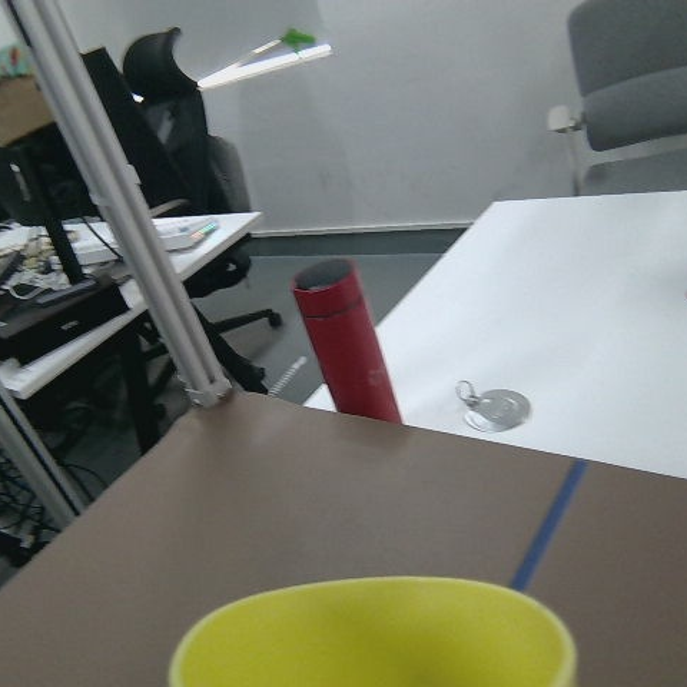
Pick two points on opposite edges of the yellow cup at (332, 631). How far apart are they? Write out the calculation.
True span ≈ 8.0 cm
Opposite edges: (189, 631), (567, 631)
Span in the image = 567 − 189 = 378 px
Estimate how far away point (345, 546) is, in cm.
49.7
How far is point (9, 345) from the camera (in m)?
1.323
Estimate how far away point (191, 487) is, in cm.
61.9
